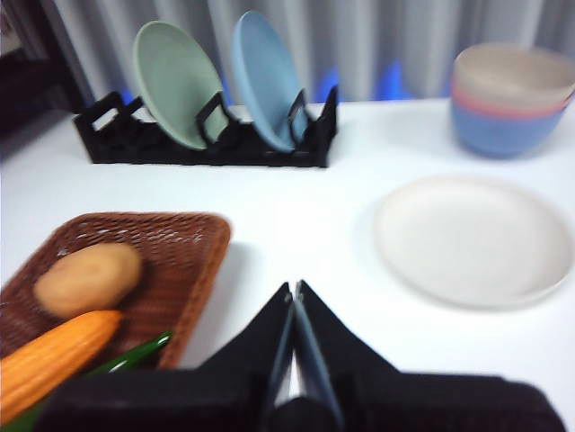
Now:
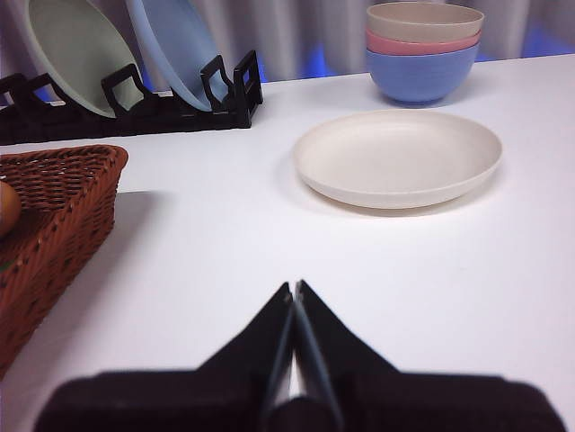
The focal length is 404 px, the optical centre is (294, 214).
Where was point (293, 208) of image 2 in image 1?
[371, 281]
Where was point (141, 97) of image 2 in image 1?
[225, 124]
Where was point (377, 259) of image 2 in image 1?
[449, 357]
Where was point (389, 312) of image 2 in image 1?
hidden
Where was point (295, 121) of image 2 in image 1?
[370, 164]
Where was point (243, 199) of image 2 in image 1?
[325, 263]
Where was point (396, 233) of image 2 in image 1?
[467, 328]
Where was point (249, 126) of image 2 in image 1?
[327, 166]
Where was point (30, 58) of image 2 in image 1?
[122, 67]
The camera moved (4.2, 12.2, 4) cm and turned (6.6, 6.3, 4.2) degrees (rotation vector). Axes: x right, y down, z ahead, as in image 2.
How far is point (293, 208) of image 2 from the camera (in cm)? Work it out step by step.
Same point in image 1: (371, 281)
Lens distortion: small
Without the rotation = (371, 281) rotated by (-6.6, -6.3, -4.2) degrees = (334, 324)
Shift in y = 324 - 208 = 116 px
Pixels from centre = 324 - 214 = 110 px
Depth = (focal length * move down - pixels from centre * move ahead) / shift = (404 * 12.2 - 110 * 4) / 116 = (4928.8 - 440) / 116 = 4488.8 / 116 = 38.7 cm
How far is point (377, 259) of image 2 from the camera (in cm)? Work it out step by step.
Same point in image 1: (449, 357)
Lens distortion: small
Without the rotation = (449, 357) rotated by (-6.6, -6.3, -4.2) degrees = (418, 395)
Shift in y = 395 - 259 = 136 px
Pixels from centre = 395 - 214 = 181 px
Depth = (focal length * move down - pixels from centre * move ahead) / shift = (404 * 12.2 - 181 * 4) / 136 = (4928.8 - 724) / 136 = 4204.8 / 136 = 30.9 cm
